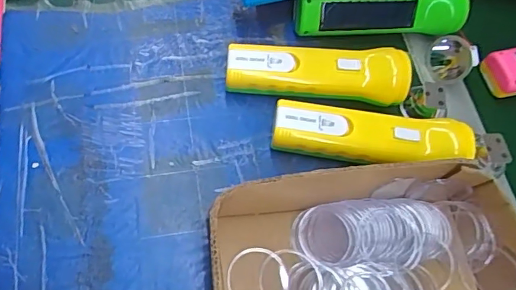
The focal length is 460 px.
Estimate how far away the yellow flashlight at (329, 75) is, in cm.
41.2
